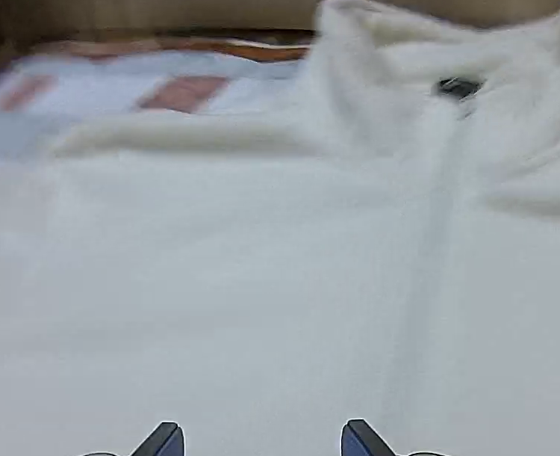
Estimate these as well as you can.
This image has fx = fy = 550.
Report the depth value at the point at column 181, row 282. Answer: 25.1 cm
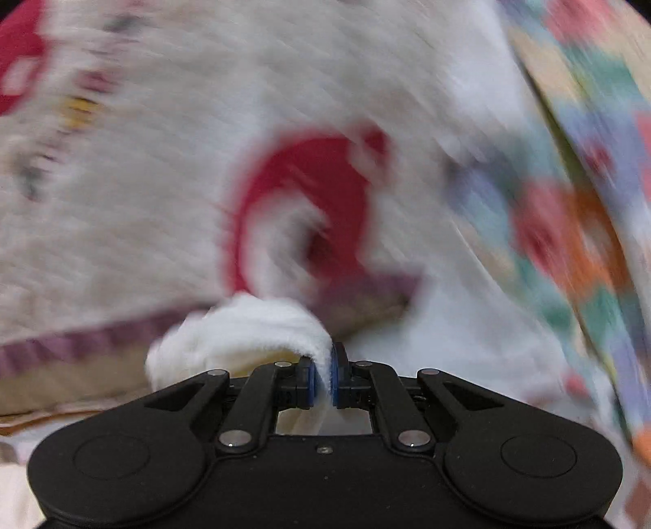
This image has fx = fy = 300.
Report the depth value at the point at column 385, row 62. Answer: 24.7 cm
